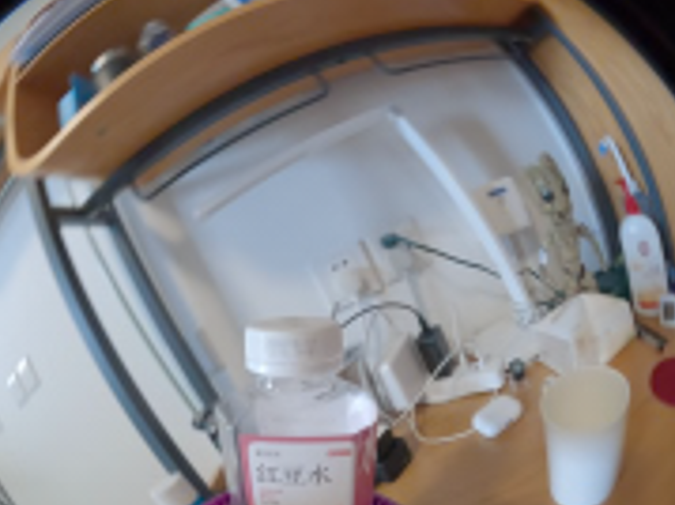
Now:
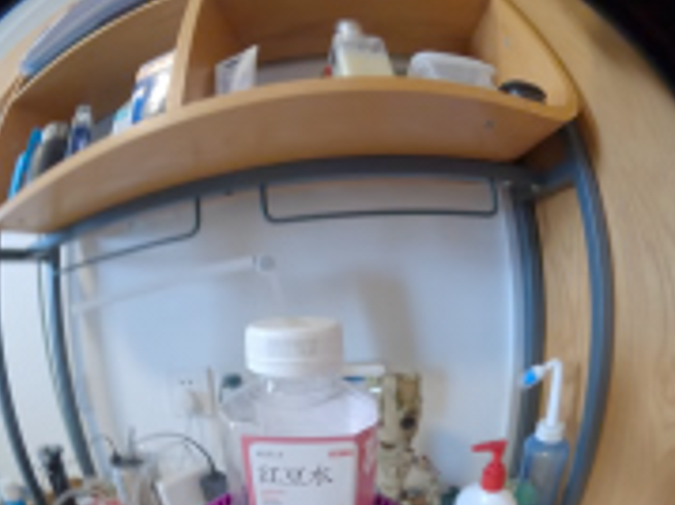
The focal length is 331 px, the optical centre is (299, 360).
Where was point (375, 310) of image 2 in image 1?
[474, 143]
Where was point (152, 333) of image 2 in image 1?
[278, 233]
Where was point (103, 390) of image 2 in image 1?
[231, 332]
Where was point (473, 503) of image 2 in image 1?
[632, 230]
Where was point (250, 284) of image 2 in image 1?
[365, 148]
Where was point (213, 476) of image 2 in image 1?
[425, 333]
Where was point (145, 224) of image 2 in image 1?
[221, 138]
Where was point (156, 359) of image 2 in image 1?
[293, 259]
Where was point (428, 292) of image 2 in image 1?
[499, 123]
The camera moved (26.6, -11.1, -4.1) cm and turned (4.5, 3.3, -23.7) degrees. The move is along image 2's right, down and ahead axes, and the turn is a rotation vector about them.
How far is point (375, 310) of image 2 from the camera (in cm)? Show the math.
Match in image 1: (474, 143)
Lens distortion: too large to triangulate
Depth by eye ≈ 47.5 cm
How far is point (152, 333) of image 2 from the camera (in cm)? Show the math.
Match in image 1: (278, 233)
Lens distortion: too large to triangulate
Depth by eye ≈ 53.1 cm
